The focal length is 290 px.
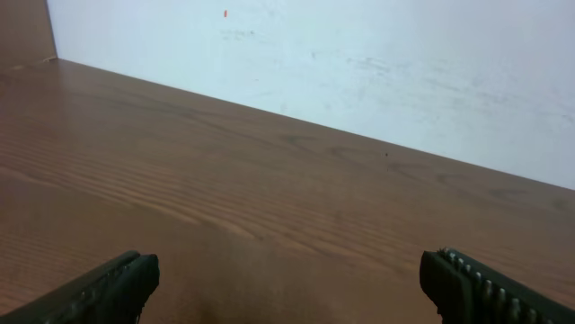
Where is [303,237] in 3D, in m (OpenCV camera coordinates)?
(0.015, 0.084, 0.332)

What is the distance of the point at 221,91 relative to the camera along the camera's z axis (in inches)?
23.86

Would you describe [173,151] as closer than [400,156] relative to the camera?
Yes

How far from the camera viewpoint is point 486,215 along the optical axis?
1.474 ft

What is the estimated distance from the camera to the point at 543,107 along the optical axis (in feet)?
1.81

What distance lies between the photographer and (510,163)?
0.61m

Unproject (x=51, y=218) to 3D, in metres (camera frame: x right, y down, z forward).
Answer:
(-0.234, 0.054, 0.283)

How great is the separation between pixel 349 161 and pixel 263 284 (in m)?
0.29

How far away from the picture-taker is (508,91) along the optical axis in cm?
54.3

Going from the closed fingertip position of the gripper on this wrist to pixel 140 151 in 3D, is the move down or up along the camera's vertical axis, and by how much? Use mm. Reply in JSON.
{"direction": "up", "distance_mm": 49}

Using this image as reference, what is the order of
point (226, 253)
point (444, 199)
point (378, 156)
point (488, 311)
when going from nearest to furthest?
point (488, 311) < point (226, 253) < point (444, 199) < point (378, 156)

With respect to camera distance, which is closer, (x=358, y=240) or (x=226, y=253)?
(x=226, y=253)

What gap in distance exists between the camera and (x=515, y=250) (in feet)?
1.28

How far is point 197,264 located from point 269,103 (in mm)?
401

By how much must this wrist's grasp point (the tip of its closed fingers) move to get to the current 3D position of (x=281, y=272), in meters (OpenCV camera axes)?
(-0.007, 0.074, 0.191)

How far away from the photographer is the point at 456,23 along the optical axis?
1.637 ft

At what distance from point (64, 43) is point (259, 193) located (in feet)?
1.82

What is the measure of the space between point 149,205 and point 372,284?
0.25 metres

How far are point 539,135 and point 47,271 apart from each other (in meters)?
0.79

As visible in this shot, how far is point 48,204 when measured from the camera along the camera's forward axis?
296 mm

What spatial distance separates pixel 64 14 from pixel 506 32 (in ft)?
2.69

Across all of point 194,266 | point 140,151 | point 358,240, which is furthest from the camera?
point 140,151

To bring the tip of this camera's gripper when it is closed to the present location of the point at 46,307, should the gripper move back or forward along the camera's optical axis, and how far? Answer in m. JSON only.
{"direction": "back", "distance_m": 0.037}

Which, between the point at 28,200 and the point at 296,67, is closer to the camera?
the point at 28,200

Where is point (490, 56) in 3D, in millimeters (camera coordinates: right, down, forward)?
(360, -190, 517)

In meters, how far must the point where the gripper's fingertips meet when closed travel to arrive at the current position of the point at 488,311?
0.06

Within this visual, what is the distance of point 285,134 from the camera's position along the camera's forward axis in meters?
0.54
